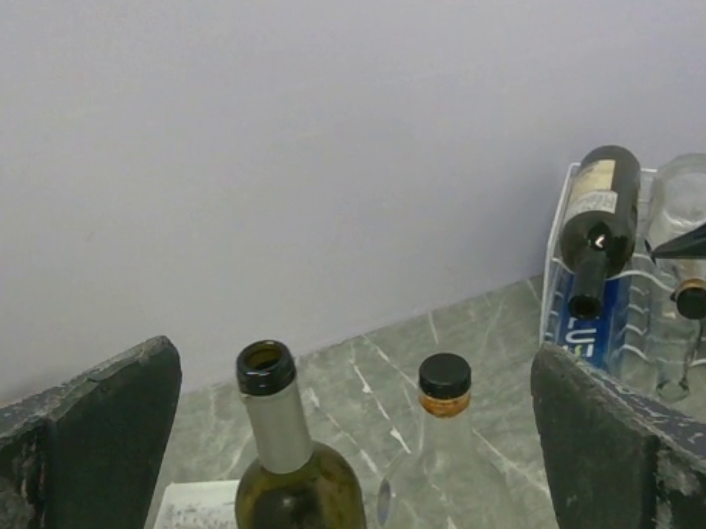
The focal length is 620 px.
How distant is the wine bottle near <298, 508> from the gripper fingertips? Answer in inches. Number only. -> 8.4
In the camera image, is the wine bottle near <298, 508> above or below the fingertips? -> below
